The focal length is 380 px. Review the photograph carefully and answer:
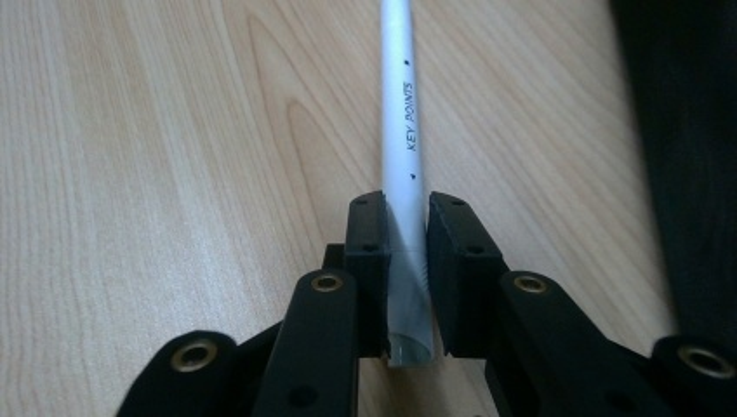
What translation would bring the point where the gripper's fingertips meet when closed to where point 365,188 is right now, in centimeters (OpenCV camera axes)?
(-0.9, -1.3, 0.6)

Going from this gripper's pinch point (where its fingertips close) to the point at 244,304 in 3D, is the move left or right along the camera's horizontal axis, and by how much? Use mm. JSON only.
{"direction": "left", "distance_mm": 44}

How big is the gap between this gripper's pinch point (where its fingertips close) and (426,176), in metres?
0.02

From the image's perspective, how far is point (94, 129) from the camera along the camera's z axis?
0.430 feet

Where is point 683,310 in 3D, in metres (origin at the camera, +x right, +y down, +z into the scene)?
(0.093, 0.030, 0.110)

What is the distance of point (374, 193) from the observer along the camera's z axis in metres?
0.10

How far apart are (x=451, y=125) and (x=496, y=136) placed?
17mm

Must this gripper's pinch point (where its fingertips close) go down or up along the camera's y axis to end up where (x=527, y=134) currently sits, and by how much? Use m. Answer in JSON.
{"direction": "up", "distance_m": 0.033}

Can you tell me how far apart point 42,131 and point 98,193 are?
3.5cm

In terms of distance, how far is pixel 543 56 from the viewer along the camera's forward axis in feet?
0.51

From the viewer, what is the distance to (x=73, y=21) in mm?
153

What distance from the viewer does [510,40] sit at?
0.16 meters

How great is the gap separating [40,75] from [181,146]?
0.07 metres

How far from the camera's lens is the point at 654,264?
0.12 metres

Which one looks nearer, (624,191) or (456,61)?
(624,191)

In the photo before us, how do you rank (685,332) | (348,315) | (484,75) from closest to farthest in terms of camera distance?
(348,315)
(685,332)
(484,75)

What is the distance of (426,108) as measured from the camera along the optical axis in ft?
0.46

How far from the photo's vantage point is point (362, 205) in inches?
3.68

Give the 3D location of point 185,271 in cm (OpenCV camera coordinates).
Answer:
(-5.4, 1.9, 11.1)

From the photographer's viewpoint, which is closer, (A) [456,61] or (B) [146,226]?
(B) [146,226]

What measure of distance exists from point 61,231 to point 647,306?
0.586ft

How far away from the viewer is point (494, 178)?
0.425 feet

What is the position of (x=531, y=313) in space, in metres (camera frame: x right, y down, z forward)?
(0.027, 0.018, 0.063)

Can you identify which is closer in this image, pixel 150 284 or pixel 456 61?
pixel 150 284

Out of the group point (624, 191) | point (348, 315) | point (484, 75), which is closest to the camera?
point (348, 315)

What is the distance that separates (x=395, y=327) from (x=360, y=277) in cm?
2.1

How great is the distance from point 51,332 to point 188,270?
0.04m
